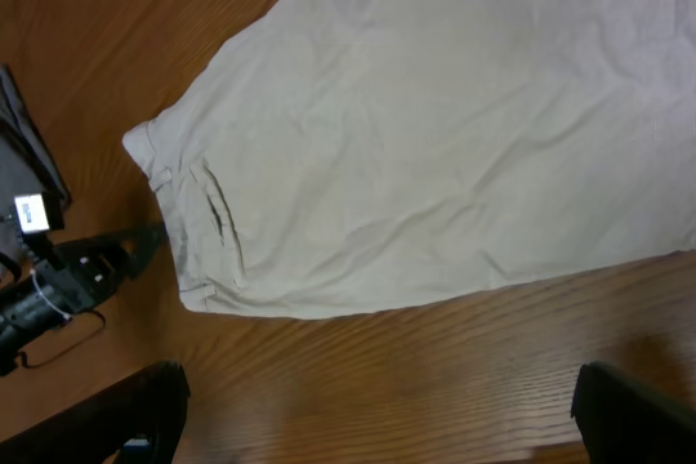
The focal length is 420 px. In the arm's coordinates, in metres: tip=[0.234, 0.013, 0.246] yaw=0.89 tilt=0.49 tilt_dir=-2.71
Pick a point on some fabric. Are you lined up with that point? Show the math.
Fabric: pixel (414, 152)
Going straight down, the gripper lands at: (525, 210)
Offset right in the picture ~ -0.093 m
Offset up in the picture ~ 0.042 m
Picture right, in the arm's axes = (cos(yaw), sin(yaw)) = (cos(0.89), sin(0.89)) = (0.629, 0.777)
Picture up, in the arm's axes = (-sin(yaw), cos(yaw)) = (-0.777, 0.629)
Move = offset right * picture right + offset up * picture up = -0.093 * (0.629, 0.777) + 0.042 * (-0.777, 0.629) = (-0.091, -0.046) m
Target = tip + move = (0.234, 0.013) + (-0.091, -0.046) = (0.143, -0.033) m
Length of the move = sqrt((-0.091)**2 + (-0.046)**2) = 0.102 m
Lined up (within 0.02 m)? 0.102 >= 0.02, so no
